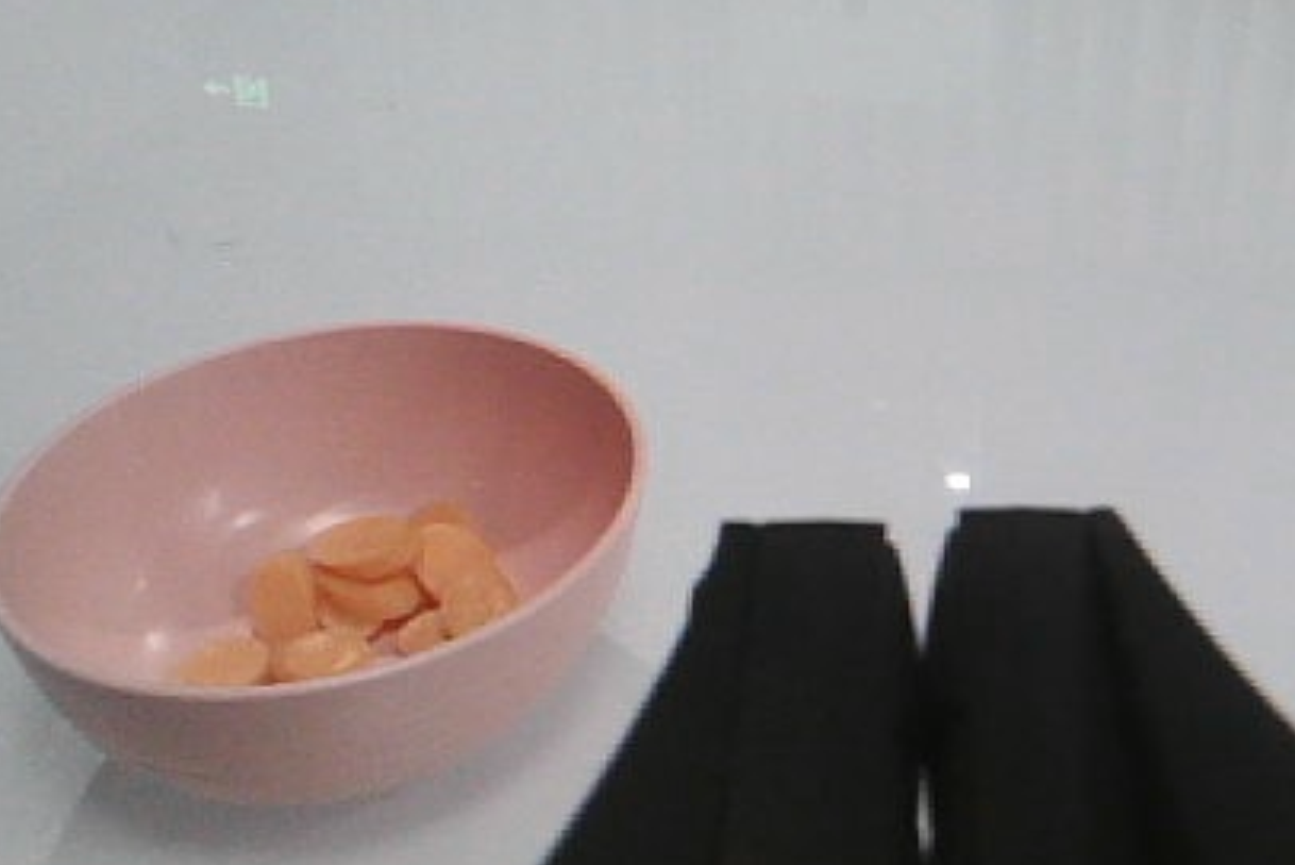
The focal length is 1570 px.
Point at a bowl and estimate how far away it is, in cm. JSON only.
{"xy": [122, 544], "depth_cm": 34.8}
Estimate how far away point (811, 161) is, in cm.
64.4
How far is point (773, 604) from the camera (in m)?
0.10
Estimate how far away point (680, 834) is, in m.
0.08
